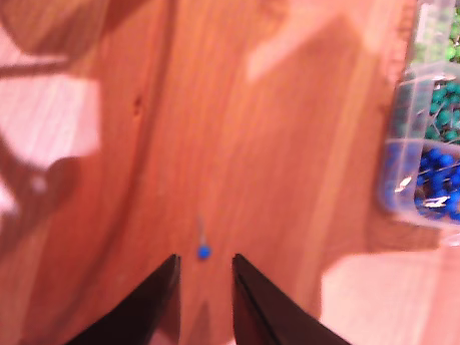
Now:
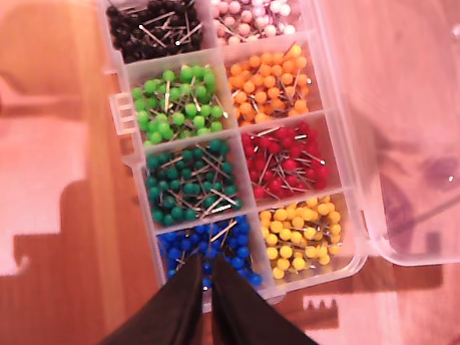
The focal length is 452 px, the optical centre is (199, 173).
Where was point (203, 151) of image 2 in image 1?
out of view
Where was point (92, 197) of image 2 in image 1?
[349, 89]
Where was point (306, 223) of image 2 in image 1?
out of view
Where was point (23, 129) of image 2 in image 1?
[317, 4]
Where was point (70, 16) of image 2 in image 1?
out of view
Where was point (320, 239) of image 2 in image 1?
out of view
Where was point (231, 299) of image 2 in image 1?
on the gripper
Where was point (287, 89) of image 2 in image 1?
out of view
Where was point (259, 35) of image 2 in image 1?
out of view
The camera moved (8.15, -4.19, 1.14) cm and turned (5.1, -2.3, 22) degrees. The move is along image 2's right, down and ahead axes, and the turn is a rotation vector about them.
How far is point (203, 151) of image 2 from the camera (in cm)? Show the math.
In image 1: out of view, so can't triangulate
Depth: about 14.6 cm
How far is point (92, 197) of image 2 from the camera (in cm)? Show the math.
In image 1: (349, 89)
Lens distortion: small
Without the rotation = (349, 89) rotated by (-5.1, 2.3, -22) degrees = (331, 75)
Parallax in x = 331 - 92 = 239 px
Pixels from centre = 331 - 199 = 132 px
Depth = (focal length * move right - pixels from centre * move ahead) / parallax = (452 * 8.15 - 132 * 1.14) / 239 = (3683.8 - 150.48) / 239 = 3533.32 / 239 = 14.8 cm
